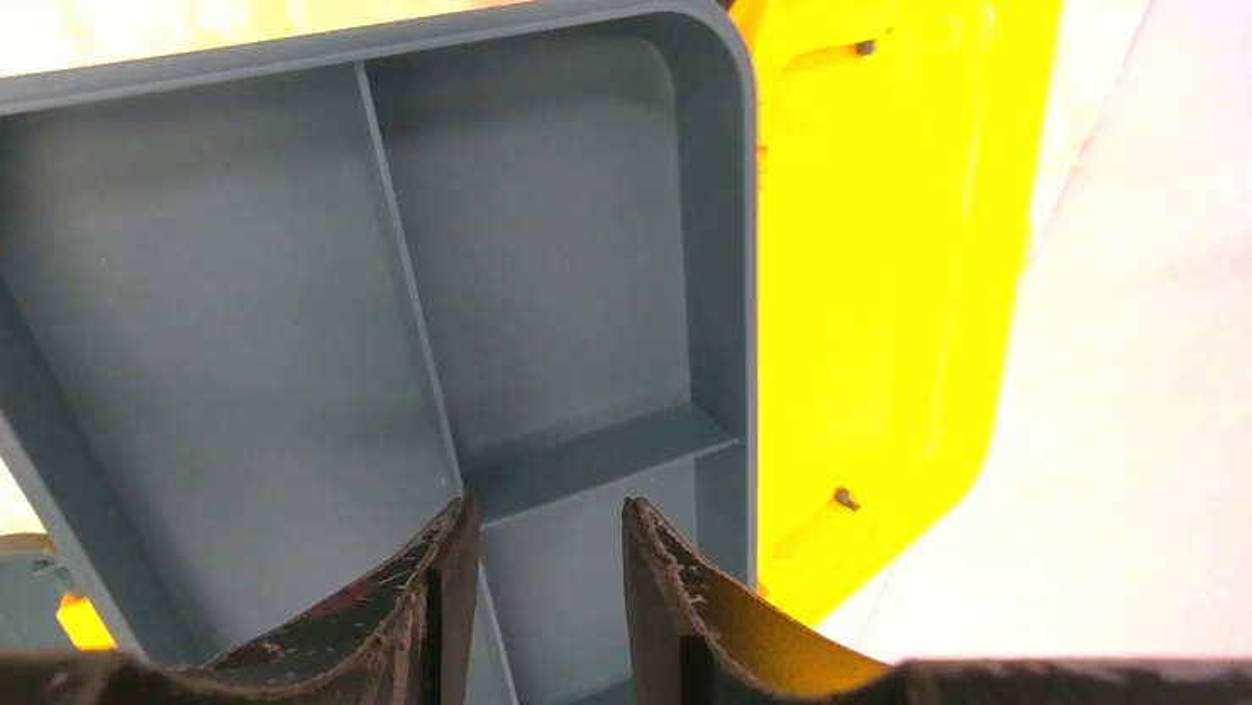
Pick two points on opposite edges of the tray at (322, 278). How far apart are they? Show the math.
True size: about 15.6 cm
Edges: (18, 478), (752, 373)
Apparent size = sqrt((752 - 18)^2 + (478 - 373)^2) = 741 px
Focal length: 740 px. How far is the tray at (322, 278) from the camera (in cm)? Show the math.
Depth = focal length * true size / apparent size = 740 * 15.6 / 741 = 15.6 cm
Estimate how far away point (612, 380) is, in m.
0.196
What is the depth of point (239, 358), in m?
0.160
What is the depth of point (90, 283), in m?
0.143
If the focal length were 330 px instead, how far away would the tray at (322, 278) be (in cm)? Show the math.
Depth = focal length * true size / apparent size = 330 * 15.6 / 741 = 6.9 cm
